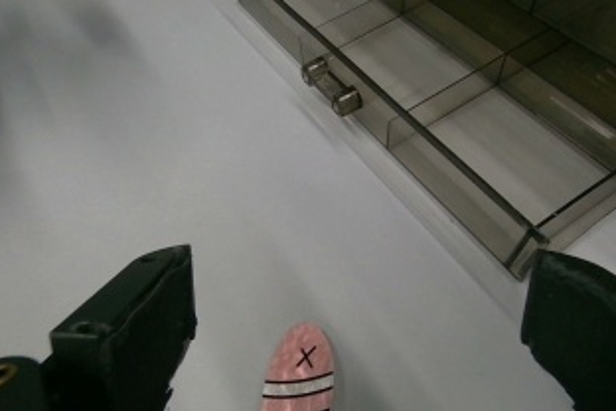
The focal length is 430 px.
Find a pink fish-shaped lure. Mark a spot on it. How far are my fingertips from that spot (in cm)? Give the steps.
Where the fingertips would meet: pixel (349, 262), depth ~ 11.2 cm
Pink fish-shaped lure: pixel (299, 374), depth ~ 14.3 cm
Ahead = object depth - fingertip depth = 14.3 - 11.2 = 3.1 cm
Right of the fingertips ~ -1.4 cm
Down from the fingertips ~ 3.9 cm
Total distance = sqrt(ahead**2 + right**2 + down**2) = sqrt(3.1**2 + (-1.4)**2 + 3.9**2) = 5.2 cm
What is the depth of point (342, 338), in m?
0.152
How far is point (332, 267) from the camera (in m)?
0.166
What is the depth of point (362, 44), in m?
0.231
